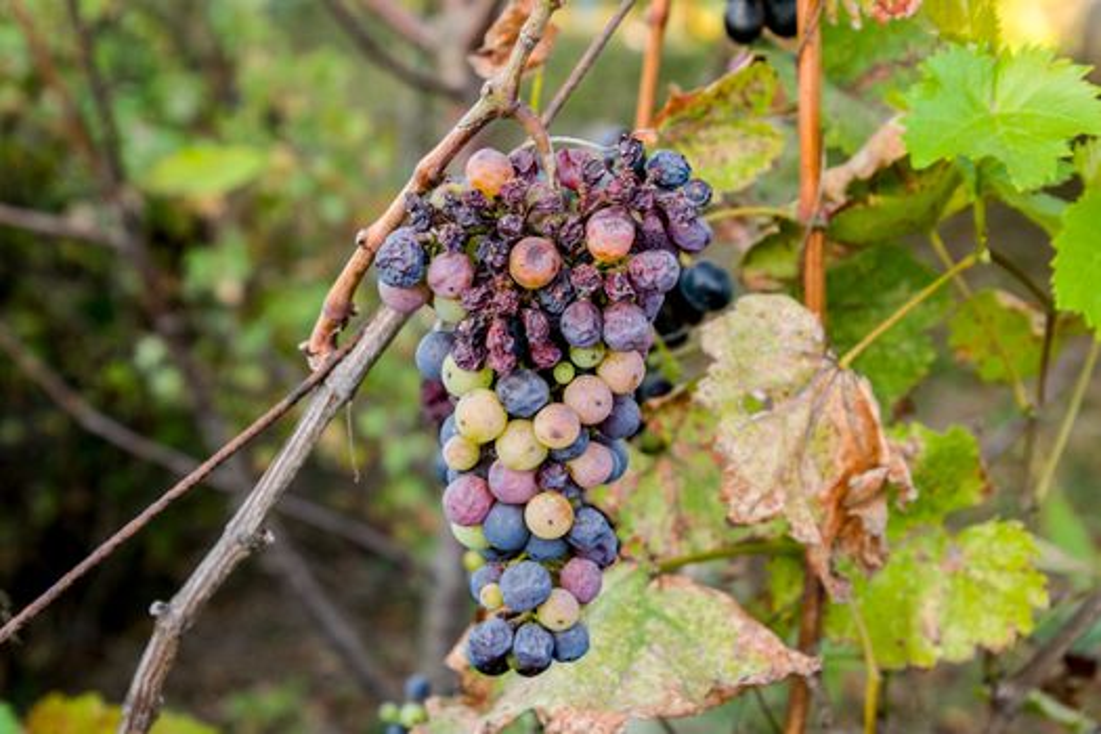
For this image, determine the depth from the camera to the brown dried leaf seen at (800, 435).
I'd say 0.584 metres.
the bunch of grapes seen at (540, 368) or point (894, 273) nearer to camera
That would be the bunch of grapes seen at (540, 368).
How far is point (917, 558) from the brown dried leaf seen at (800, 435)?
The distance is about 0.099 metres.
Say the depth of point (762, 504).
Maybe 0.573 metres.
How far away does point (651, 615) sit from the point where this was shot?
That's 0.603 metres.
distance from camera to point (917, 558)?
Close to 0.654 metres.
